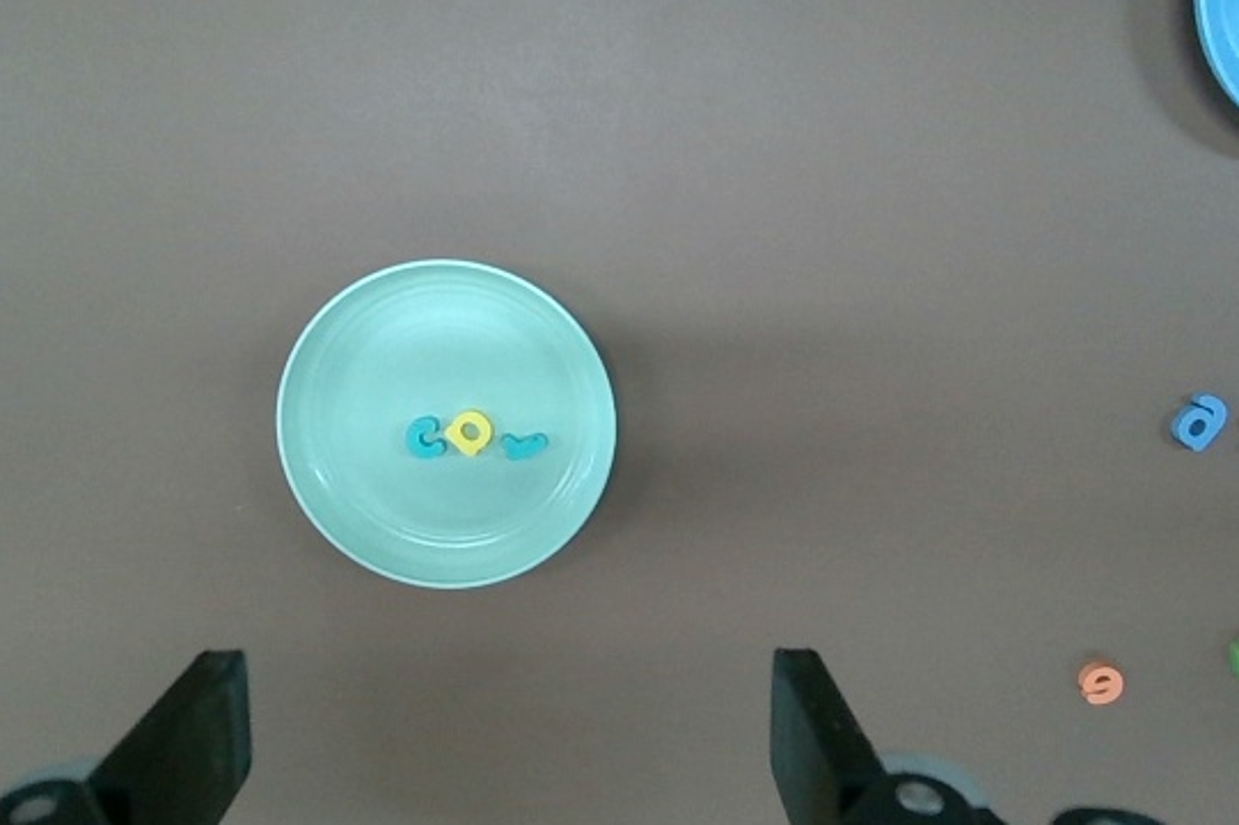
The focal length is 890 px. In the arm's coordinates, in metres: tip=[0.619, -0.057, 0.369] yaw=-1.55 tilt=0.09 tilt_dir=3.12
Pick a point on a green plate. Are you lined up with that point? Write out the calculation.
Green plate: at (436, 340)
Spot straight below the gripper: (552, 328)
Gap right in the picture ≈ -0.069 m
Gap up in the picture ≈ -0.008 m
Picture right, in the arm's axes = (cos(yaw), sin(yaw)) = (cos(-1.55), sin(-1.55)) = (0.021, -1.000)
Picture up, in the arm's axes = (-sin(yaw), cos(yaw)) = (1.000, 0.021)
Move = gap right × picture right + gap up × picture up = -0.069 × (0.021, -1.000) + (-0.008) × (1.000, 0.021) = (-0.009, 0.069) m
Goal = tip + move = (0.619, -0.057) + (-0.009, 0.069) = (0.610, 0.012) m
Distance to move = √((-0.009)² + 0.069²) = 0.070 m
Lined up (within 0.02 m)? 0.070 ≥ 0.02, so no
